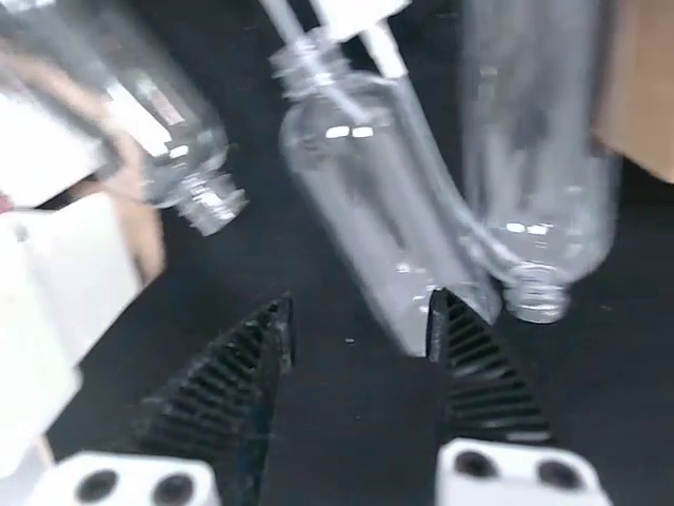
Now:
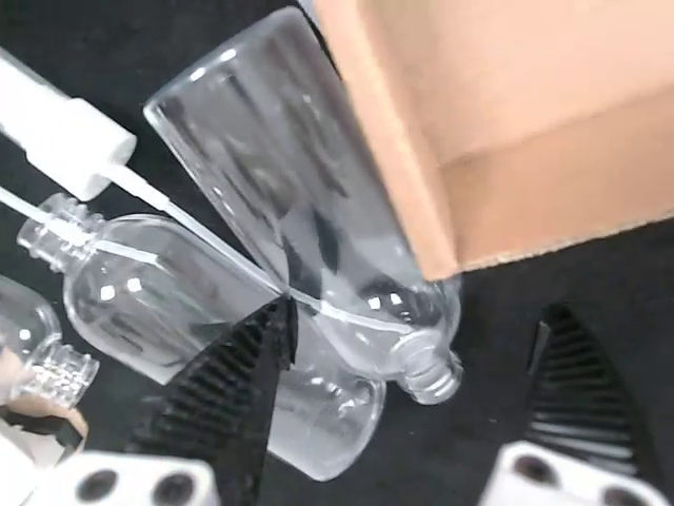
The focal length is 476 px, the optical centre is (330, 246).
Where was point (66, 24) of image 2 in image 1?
out of view
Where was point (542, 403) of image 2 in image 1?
on the gripper
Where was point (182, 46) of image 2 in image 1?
out of view
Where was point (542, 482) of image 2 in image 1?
on the gripper
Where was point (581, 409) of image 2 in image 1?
on the gripper
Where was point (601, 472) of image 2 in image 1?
on the gripper
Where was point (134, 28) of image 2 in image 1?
out of view
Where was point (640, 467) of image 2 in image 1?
on the gripper
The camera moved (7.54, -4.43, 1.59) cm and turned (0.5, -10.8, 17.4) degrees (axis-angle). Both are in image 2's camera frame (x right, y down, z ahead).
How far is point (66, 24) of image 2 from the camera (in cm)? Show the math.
Same point in image 1: out of view, so can't triangulate
Estimated depth ≈ 12.4 cm
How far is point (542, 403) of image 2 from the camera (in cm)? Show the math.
Same point in image 1: it moves with the camera, so can't triangulate
Estimated depth ≈ 8.8 cm
